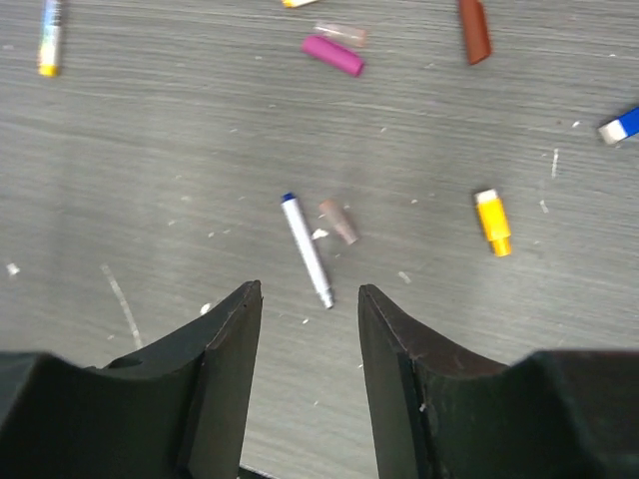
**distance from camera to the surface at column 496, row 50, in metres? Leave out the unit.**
0.238

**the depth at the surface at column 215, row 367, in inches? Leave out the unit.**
3.2

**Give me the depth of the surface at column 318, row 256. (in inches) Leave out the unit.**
10.8

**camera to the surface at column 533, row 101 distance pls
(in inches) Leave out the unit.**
9.3

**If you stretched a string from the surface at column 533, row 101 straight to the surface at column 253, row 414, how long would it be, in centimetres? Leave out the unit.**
28.8

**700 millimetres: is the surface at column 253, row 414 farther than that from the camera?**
No.

